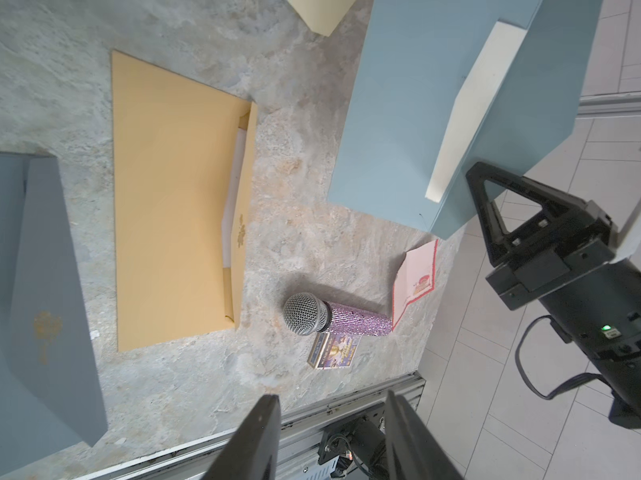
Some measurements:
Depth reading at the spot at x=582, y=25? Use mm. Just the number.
188
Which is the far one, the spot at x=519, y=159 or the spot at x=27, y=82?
spot at x=519, y=159
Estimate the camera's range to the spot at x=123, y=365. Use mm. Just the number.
242
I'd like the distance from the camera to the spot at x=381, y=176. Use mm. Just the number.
273
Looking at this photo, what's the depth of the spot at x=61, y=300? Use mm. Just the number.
204
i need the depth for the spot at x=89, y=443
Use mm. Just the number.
227
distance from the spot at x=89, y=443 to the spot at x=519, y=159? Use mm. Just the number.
428
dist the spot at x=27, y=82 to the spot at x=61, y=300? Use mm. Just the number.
134
